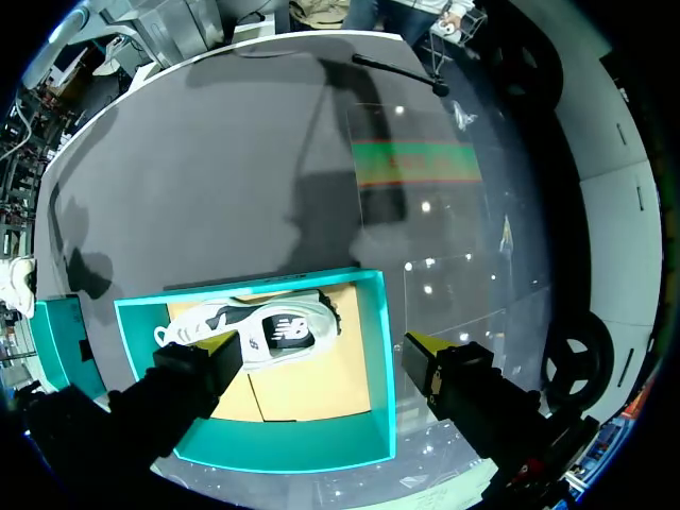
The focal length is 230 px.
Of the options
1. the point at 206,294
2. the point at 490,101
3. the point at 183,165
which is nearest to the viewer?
the point at 206,294

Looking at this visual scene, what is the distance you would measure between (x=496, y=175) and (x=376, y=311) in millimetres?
451

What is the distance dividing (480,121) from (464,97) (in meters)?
0.081

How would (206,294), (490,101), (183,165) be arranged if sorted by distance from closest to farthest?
1. (206,294)
2. (183,165)
3. (490,101)

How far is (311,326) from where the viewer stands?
0.831 ft

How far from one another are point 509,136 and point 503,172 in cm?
15.3

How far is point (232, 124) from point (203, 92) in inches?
6.19

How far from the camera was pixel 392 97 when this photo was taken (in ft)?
1.281

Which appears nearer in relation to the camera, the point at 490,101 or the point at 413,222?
the point at 413,222

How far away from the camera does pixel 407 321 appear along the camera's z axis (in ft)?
1.235

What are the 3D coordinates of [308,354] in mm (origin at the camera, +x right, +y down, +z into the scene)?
(-29, 123, 257)

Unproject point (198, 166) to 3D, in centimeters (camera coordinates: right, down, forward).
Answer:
(-25.9, -17.0, 35.5)

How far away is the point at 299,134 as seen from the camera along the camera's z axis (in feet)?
1.219

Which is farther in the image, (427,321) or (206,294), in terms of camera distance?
(427,321)

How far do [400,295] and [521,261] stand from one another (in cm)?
34.9

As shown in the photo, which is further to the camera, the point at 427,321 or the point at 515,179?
the point at 515,179

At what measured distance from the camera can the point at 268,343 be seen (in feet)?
0.973

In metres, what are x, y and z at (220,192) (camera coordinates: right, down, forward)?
(-0.201, -0.110, 0.357)

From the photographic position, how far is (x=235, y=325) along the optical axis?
25.5cm

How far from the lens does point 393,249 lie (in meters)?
0.378

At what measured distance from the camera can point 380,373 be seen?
0.261 meters

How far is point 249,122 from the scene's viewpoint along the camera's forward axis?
0.365 metres

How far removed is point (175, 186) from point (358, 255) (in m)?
0.377
